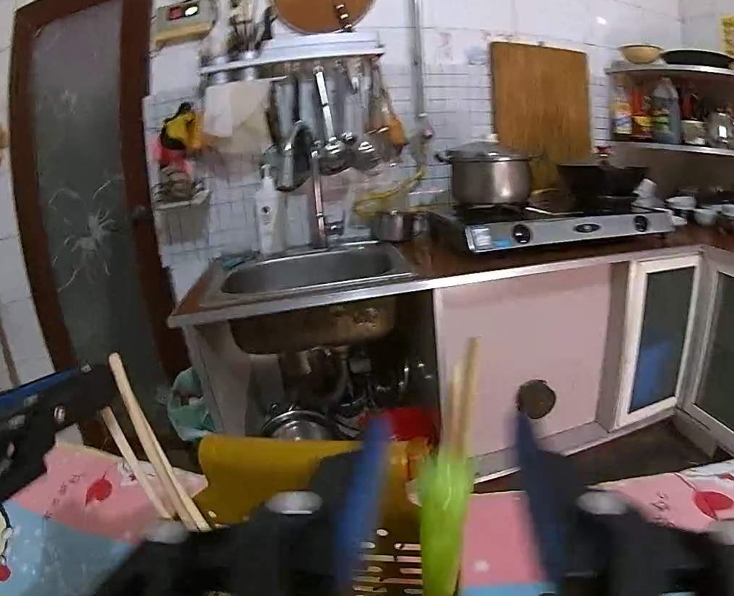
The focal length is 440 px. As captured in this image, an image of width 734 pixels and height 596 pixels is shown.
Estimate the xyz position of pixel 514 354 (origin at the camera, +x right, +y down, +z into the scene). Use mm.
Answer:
(399, 154, 1158)

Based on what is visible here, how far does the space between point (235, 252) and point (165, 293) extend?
305 millimetres

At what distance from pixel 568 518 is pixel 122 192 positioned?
5.371ft

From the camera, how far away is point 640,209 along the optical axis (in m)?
1.172

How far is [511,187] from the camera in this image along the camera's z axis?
113.4 centimetres

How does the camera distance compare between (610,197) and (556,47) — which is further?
(556,47)

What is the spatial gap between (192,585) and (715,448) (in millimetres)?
1654

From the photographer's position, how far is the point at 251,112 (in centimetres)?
121.3

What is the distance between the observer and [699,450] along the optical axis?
116.6 cm

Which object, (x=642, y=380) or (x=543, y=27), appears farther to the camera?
(x=543, y=27)

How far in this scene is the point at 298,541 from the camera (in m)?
0.072

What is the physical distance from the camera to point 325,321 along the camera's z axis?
1.062 m

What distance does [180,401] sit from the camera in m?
1.314

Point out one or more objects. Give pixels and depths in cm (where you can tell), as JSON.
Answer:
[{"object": "stove", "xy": [554, 230], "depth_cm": 107.8}, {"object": "caddy", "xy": [373, 594]}]

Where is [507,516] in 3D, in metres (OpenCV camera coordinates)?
(0.105, 0.173, 0.306)

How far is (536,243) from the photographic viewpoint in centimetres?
106.7

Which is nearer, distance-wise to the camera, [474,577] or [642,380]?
[474,577]

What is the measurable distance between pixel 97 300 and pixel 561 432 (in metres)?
1.718
